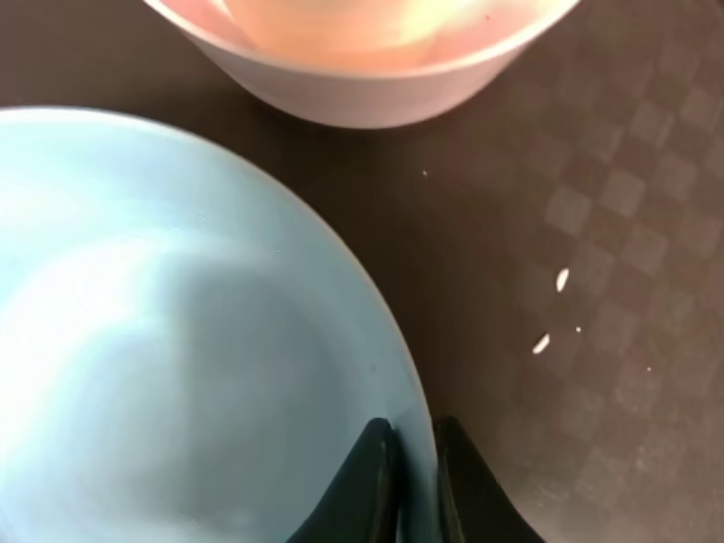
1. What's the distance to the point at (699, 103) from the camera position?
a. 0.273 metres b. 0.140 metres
b
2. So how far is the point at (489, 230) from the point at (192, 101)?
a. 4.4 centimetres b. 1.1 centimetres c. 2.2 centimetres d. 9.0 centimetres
d
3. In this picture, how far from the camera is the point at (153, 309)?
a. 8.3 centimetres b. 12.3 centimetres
b
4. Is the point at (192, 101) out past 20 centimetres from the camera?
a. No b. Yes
a
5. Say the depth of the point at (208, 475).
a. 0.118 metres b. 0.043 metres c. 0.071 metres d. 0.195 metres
a
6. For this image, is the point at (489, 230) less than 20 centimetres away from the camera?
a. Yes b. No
a
